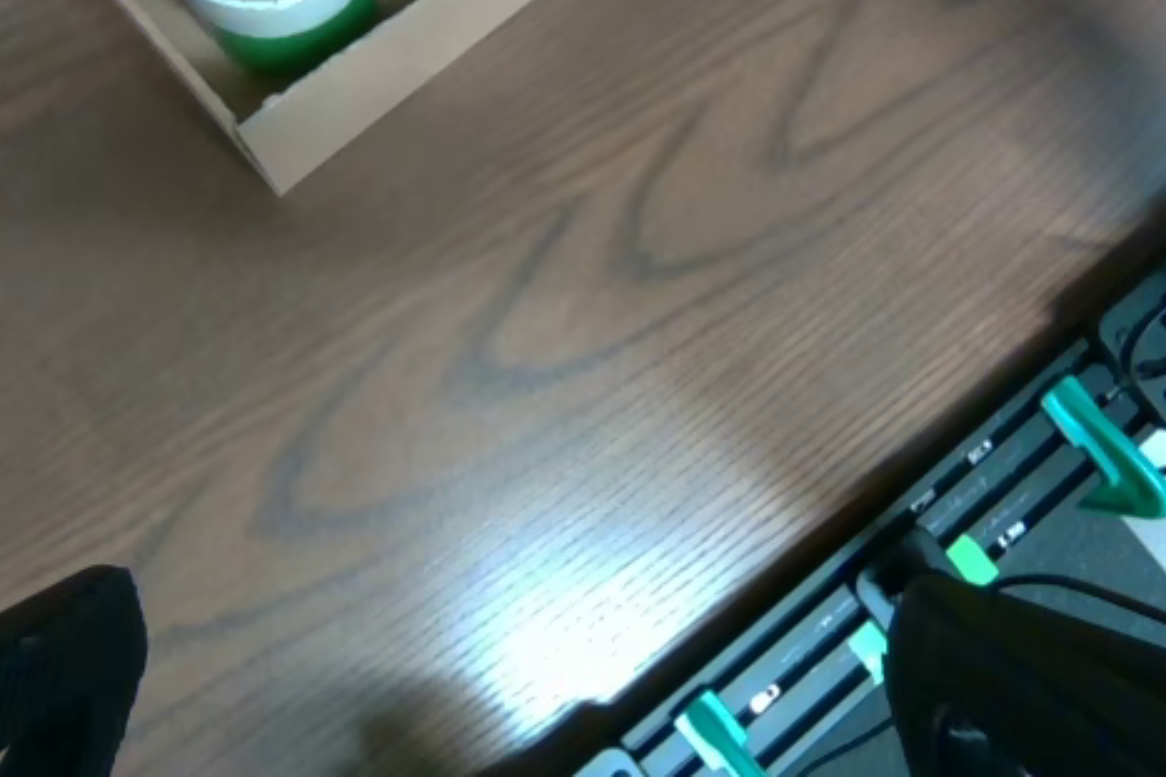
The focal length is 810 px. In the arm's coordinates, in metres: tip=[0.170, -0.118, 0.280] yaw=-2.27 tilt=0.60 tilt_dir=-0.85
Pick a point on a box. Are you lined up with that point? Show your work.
Box: pixel (430, 51)
Spot straight below the gripper: (446, 482)
Error right in the image ≈ -0.012 m
Error up in the image ≈ 0.194 m
Image right, in the arm's axes = (cos(yaw), sin(yaw)) = (cos(-2.27), sin(-2.27)) = (-0.644, -0.765)
Image up, in the arm's axes = (-sin(yaw), cos(yaw)) = (0.765, -0.644)
Move = error right × image right + error up × image up = -0.012 × (-0.644, -0.765) + 0.194 × (0.765, -0.644) = (0.156, -0.116) m
Goal = tip + move = (0.170, -0.118) + (0.156, -0.116) = (0.326, -0.234) m
Length of the move = √(0.156² + (-0.116)²) = 0.194 m
Lined up (within 0.02 m)? 0.194 ≥ 0.02, so no
